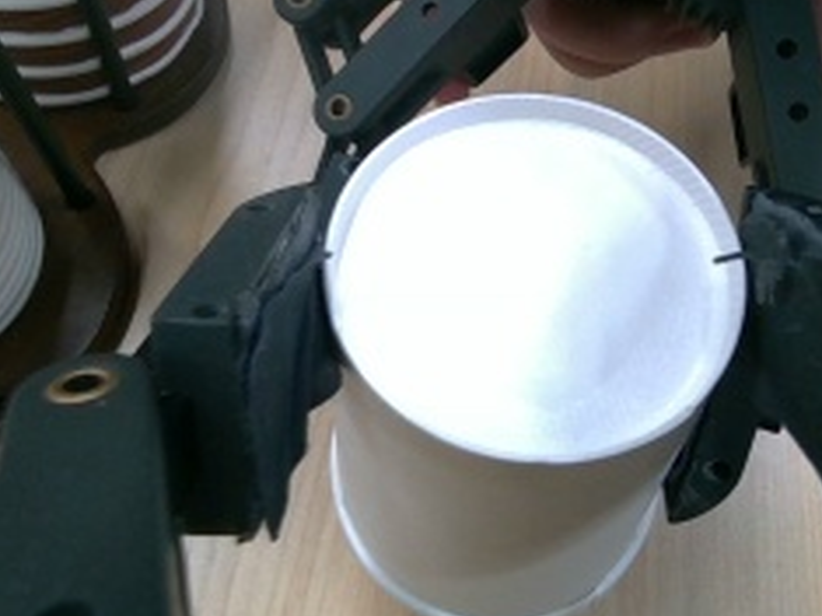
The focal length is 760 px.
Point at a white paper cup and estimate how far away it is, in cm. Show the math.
Position in the image: (533, 295)
Edge pixels: (347, 369), (728, 355)
Size in pixels = √((728 - 347)² + (369 - 355)²) = 381 px
True size ≈ 4.5 cm
Depth = focal length × true size / size in pixels = 760 × 4.5 / 381 = 9.0 cm
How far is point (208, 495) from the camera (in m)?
0.076
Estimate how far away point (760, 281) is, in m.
0.097
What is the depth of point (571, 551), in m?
0.106
